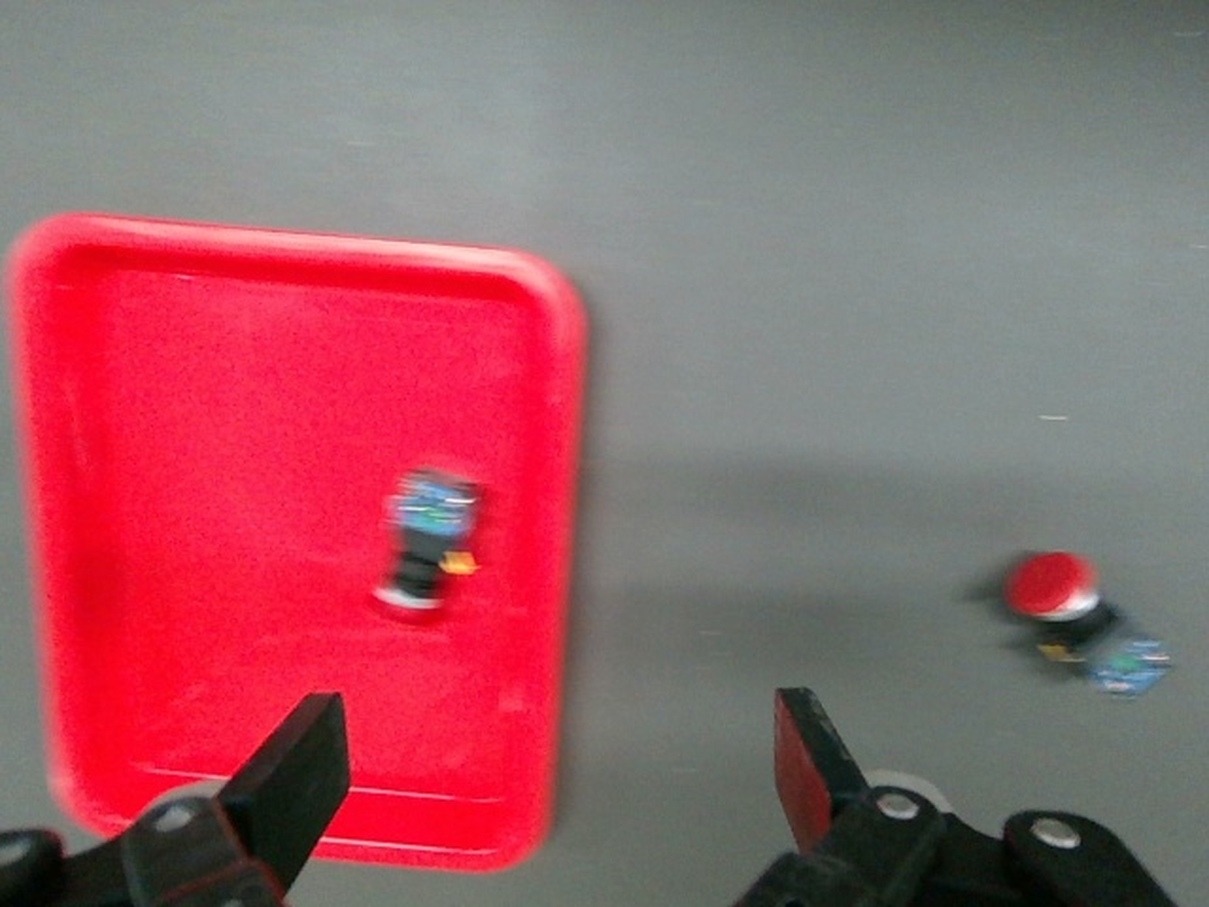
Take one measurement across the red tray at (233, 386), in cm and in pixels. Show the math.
Real span ≈ 26.8 cm
Edge pixels: (32, 525), (567, 562)
Apparent span = √((567 - 32)² + (562 - 525)²) = 536 px
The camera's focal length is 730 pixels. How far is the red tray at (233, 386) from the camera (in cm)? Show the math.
Depth = focal length · real span / apparent span = 730 · 26.8 / 536 = 36.5 cm
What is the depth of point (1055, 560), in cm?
37.3
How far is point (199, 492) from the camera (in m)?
0.383
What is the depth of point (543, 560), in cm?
37.0
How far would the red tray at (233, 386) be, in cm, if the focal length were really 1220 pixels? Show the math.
Depth = focal length · real span / apparent span = 1220 · 26.8 / 536 = 61.0 cm
